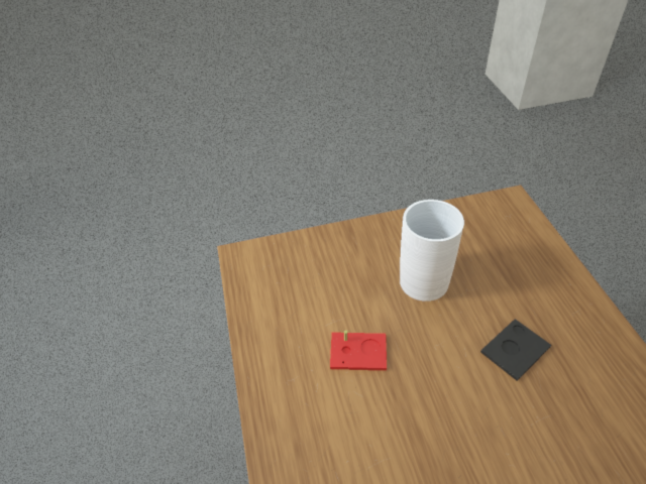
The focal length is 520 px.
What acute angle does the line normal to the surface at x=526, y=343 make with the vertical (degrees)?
About 0 deg
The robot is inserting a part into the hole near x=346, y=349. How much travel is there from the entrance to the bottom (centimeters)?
About 0.6 centimetres
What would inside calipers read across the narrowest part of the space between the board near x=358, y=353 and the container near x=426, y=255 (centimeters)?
About 11.0 centimetres
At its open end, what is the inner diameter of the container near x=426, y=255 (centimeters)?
About 10.3 centimetres
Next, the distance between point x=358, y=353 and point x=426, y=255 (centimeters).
About 22.3 centimetres
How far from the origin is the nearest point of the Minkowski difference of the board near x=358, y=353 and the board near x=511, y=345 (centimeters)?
About 17.7 centimetres
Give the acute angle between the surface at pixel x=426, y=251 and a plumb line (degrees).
About 0 deg
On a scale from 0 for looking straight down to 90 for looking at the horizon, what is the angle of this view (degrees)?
About 44 deg
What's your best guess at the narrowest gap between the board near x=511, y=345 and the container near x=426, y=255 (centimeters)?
About 13.4 centimetres
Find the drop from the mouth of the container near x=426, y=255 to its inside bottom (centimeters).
About 17.7 centimetres
